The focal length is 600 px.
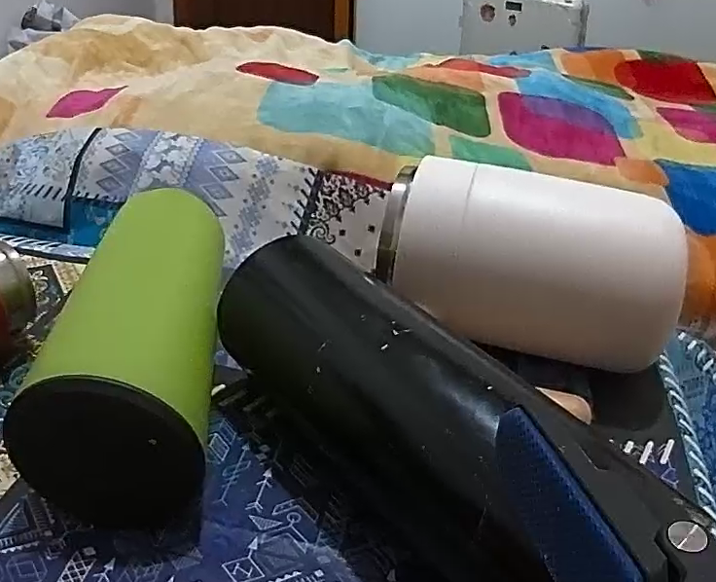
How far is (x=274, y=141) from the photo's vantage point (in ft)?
1.74

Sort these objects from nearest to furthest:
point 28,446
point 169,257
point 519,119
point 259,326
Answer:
point 28,446, point 259,326, point 169,257, point 519,119

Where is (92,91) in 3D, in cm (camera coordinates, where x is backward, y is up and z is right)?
(-63.8, 23.7, -31.0)

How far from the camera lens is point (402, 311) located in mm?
201

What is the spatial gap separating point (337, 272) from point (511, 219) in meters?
0.08

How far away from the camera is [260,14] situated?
252.2 cm

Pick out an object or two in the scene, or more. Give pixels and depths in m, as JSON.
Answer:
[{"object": "bed", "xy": [454, 103], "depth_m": 0.680}, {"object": "green flask", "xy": [133, 356], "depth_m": 0.167}]

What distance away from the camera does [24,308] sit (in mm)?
236

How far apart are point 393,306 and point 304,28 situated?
2.61 m

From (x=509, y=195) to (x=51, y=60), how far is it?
0.72 metres

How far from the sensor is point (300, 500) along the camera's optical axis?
202 millimetres

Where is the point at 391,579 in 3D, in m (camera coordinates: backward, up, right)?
(-0.178, -0.092, 0.014)

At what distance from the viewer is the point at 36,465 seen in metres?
0.16

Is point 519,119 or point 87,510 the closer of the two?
point 87,510

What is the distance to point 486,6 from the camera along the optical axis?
5.051ft

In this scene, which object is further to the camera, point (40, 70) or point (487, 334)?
point (40, 70)

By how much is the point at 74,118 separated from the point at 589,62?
821 mm

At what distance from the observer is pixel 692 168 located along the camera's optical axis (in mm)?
645
